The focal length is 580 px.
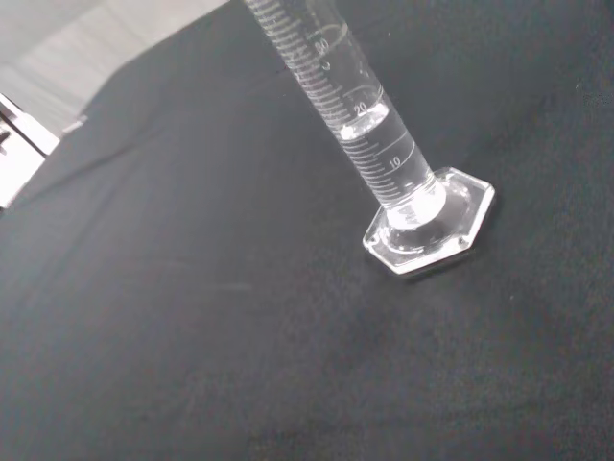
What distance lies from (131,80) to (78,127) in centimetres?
9.9

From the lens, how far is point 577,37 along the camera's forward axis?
0.31 metres

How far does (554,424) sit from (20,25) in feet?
7.33

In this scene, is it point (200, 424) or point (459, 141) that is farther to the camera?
point (459, 141)

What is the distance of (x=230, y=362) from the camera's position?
0.28 m

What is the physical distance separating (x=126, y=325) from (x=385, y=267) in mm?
181

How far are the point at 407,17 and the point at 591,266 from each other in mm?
296

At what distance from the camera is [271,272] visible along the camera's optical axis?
0.31m

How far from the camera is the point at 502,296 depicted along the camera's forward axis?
219 millimetres

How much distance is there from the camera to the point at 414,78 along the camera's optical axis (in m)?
0.37

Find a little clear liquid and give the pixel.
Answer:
[389, 158]

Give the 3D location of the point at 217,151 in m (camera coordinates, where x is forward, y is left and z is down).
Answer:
(0.474, 0.075, -0.065)

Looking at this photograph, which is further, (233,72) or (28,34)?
(28,34)

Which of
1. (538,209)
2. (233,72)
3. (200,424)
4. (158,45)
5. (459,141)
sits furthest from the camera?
(158,45)

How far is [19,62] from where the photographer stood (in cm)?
212.9

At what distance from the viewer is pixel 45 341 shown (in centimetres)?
41.2

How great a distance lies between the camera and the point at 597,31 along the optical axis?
0.30 metres

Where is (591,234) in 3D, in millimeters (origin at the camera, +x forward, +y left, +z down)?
(216, -103, 1)
